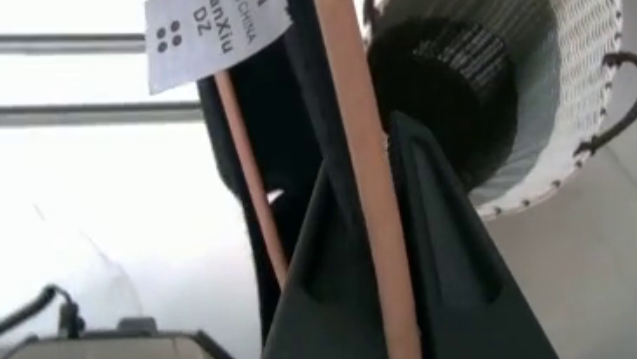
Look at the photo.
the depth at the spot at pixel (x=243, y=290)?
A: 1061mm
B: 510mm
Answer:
A
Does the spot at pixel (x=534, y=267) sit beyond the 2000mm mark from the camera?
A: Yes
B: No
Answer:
B
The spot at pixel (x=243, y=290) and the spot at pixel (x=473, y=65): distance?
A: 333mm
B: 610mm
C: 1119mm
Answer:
B
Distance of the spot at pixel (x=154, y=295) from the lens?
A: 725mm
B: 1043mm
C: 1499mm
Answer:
B
